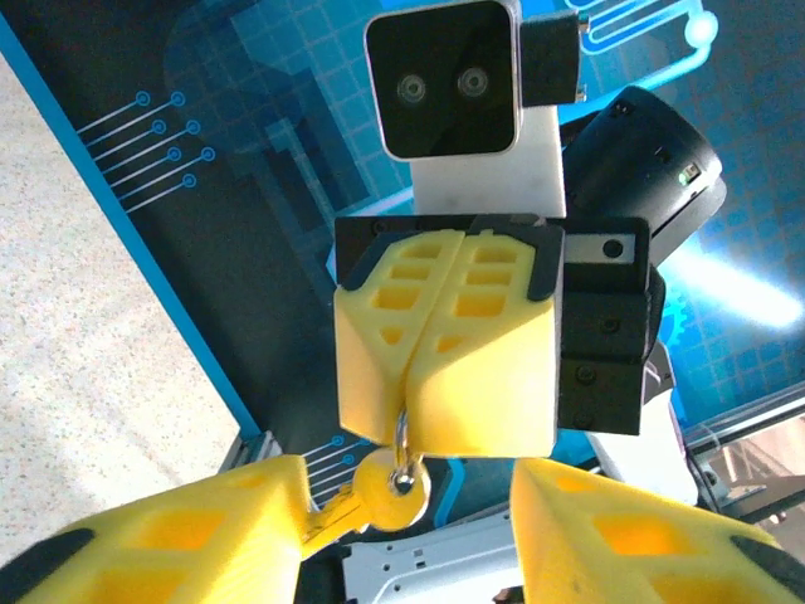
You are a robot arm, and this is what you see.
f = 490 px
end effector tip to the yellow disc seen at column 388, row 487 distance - 0.4 centimeters
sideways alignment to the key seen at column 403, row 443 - 0.1 centimeters left
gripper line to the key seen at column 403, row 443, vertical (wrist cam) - 0.9 centimeters up
